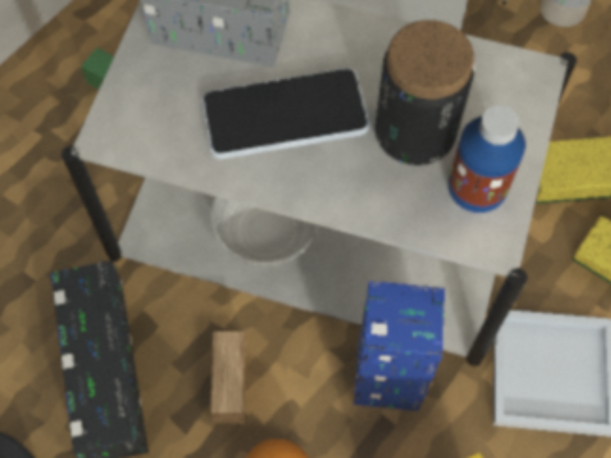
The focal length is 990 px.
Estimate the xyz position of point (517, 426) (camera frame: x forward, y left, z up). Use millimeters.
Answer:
(1083, -229, -214)

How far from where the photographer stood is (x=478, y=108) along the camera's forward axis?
963 mm

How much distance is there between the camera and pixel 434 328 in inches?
35.97

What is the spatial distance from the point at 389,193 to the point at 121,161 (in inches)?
10.04

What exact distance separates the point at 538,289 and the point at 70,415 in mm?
541

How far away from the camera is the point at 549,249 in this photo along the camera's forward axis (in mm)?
1172

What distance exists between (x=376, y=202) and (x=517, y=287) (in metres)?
0.148

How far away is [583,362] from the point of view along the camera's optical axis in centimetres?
111.2

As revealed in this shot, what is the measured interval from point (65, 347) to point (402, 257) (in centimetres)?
39.7

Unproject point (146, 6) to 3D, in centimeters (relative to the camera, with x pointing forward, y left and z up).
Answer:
(93.6, 15.1, 21.1)

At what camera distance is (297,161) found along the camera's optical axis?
939mm

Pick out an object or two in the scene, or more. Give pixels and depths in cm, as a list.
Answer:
- block (229,377): 105.9 cm
- sponge (581,170): 117.5 cm

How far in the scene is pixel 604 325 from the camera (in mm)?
1117

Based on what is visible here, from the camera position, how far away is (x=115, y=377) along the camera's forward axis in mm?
1035

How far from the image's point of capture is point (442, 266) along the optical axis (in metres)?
1.156
